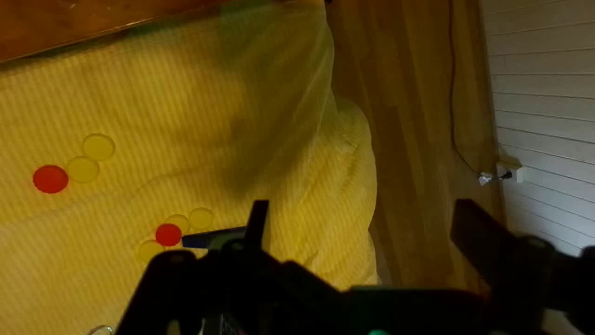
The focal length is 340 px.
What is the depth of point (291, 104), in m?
0.426
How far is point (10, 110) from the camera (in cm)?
36.0
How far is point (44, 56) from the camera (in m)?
0.355
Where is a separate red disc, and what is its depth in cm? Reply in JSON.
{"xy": [50, 178], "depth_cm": 38.7}
